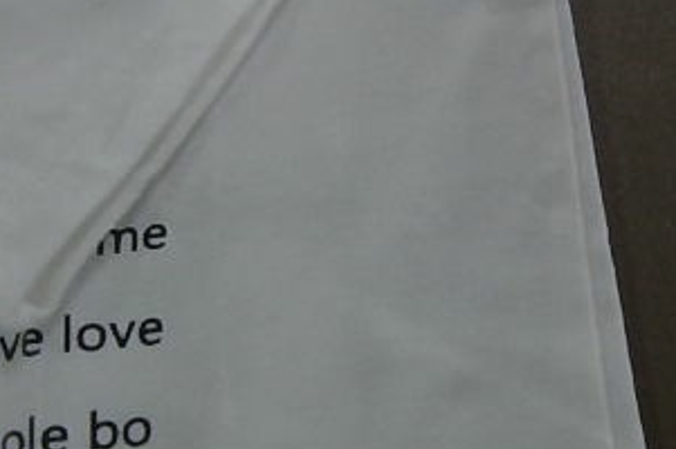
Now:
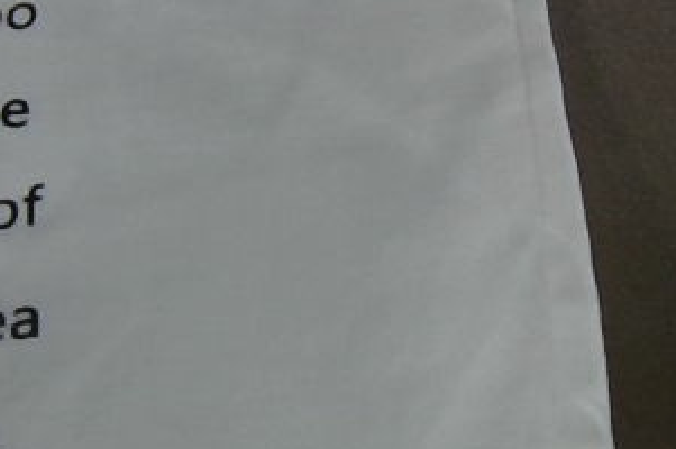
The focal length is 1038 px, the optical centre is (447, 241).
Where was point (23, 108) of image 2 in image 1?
out of view
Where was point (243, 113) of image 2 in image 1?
out of view
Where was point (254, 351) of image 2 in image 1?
out of view
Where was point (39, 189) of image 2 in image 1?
out of view
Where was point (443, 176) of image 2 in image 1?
out of view
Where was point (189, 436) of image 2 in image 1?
out of view
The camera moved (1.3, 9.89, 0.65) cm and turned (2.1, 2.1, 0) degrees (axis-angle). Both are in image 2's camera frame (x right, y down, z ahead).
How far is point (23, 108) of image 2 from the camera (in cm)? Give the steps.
In image 1: out of view, so can't triangulate
Depth by eye ≈ 21.3 cm
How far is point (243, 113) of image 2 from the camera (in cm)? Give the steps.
In image 1: out of view, so can't triangulate
Depth by eye ≈ 21.2 cm
